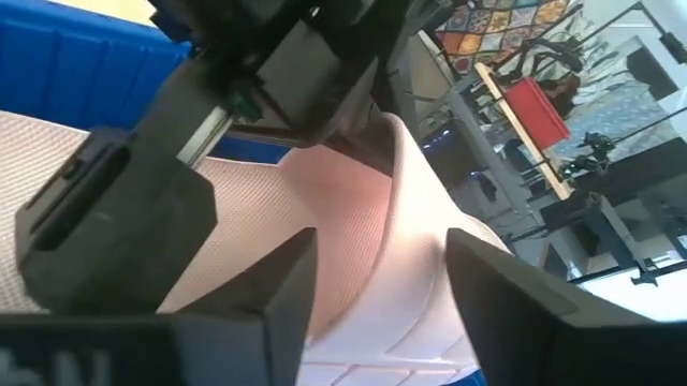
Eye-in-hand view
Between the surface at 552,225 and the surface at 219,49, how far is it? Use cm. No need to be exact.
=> 330 centimeters.
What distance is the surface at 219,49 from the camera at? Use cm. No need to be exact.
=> 8 centimeters.
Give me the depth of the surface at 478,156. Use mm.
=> 2633 millimeters.
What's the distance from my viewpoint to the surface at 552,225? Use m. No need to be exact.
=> 2.85 meters.
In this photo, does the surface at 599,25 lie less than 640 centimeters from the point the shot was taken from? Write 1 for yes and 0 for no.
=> 1
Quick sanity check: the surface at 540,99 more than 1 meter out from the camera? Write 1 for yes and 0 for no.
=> 1
